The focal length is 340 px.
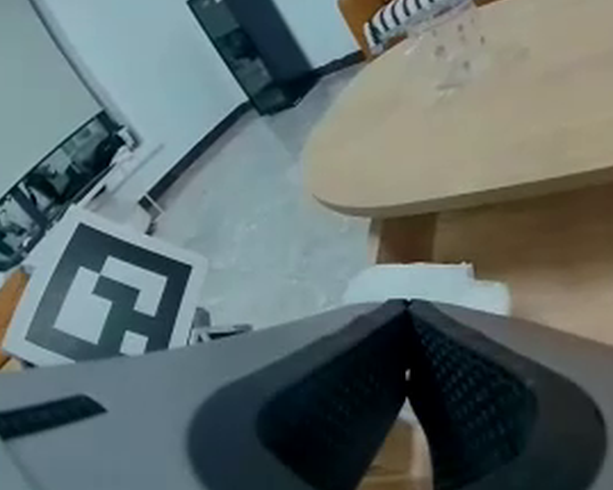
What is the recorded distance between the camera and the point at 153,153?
2.620m

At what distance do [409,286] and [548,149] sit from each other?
0.141 m

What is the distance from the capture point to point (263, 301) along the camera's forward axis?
1100 millimetres

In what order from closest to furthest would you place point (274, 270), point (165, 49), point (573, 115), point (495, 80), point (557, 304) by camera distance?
1. point (573, 115)
2. point (557, 304)
3. point (495, 80)
4. point (274, 270)
5. point (165, 49)

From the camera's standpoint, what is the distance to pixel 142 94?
250.5cm

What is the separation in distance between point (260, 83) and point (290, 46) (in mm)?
354

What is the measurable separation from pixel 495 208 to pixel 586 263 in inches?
4.21

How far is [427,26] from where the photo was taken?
28.7 centimetres

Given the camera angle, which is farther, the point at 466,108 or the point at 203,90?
the point at 203,90

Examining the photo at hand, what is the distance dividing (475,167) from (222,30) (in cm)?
244.1

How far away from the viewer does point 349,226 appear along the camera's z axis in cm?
105.5

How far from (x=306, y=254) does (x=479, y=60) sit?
85.8 cm

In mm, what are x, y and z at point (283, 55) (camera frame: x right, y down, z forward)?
(-225, -1319, 2269)

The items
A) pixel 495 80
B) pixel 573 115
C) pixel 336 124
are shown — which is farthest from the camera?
pixel 336 124

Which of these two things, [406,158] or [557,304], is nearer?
[557,304]

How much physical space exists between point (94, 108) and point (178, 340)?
293.4 centimetres

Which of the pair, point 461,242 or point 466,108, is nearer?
point 466,108

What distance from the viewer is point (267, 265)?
1.209 metres

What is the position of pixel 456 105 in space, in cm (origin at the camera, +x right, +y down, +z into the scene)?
(14.9, -13.6, 30.4)

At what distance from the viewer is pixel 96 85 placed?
2.299 m

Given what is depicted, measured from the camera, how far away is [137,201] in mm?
2536

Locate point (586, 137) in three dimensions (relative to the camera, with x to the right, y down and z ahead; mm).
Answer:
(189, -63, 176)

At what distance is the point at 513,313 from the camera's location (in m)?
0.268
